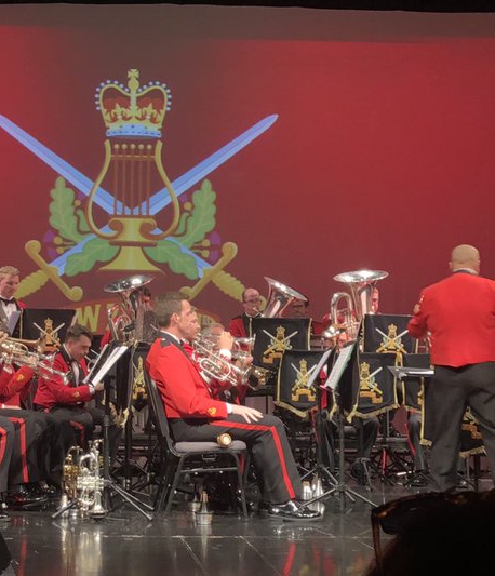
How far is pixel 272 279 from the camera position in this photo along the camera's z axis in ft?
38.9

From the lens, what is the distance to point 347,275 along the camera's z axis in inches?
429

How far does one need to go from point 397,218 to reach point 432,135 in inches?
37.6

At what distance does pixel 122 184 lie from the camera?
12298 millimetres

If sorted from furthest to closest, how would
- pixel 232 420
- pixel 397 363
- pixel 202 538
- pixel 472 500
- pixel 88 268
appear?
pixel 88 268, pixel 397 363, pixel 232 420, pixel 202 538, pixel 472 500

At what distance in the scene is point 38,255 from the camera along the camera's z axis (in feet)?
40.0

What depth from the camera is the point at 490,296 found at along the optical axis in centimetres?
787

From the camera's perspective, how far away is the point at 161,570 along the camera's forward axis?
5.38m

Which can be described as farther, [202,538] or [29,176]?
[29,176]

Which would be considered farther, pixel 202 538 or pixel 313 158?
pixel 313 158

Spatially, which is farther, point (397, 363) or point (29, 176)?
point (29, 176)

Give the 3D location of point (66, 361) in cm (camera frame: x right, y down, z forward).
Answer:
(-143, 58, 961)

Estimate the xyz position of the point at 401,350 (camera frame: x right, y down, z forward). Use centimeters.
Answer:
(124, 50, 1008)

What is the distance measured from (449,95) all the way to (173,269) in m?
3.44

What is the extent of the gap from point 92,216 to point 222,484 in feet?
13.1

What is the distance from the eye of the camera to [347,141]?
12.8 meters

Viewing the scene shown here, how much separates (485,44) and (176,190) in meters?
3.61

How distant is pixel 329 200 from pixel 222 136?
1.28 metres

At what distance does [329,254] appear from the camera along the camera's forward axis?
1268 centimetres

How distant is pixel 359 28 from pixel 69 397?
18.1 feet

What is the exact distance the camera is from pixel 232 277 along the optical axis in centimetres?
1241

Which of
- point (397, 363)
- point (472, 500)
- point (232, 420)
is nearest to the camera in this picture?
point (472, 500)

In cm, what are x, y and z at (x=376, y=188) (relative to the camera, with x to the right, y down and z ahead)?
(133, -103, 1278)
